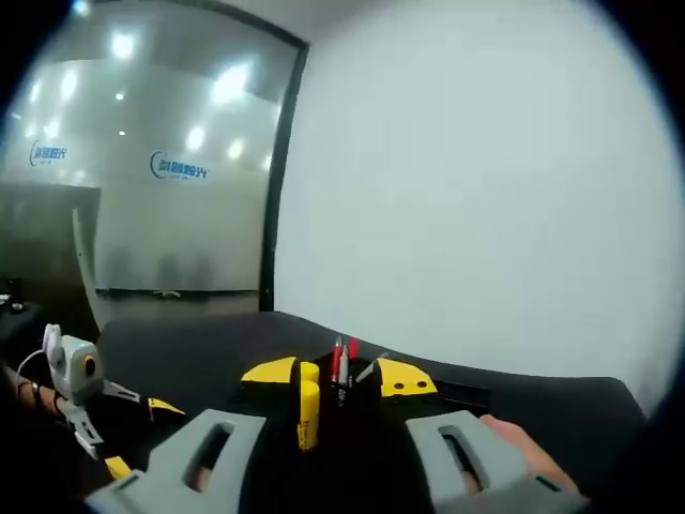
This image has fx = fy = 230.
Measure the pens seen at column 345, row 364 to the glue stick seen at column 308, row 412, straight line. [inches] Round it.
Looks like 4 in.

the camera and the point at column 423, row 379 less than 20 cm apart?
yes

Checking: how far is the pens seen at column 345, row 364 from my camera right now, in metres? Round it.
The depth is 0.28 m.

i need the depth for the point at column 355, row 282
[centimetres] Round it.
The camera is 66 cm from the point at column 355, row 282.

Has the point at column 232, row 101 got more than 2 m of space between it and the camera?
no

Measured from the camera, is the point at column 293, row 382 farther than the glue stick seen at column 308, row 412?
no

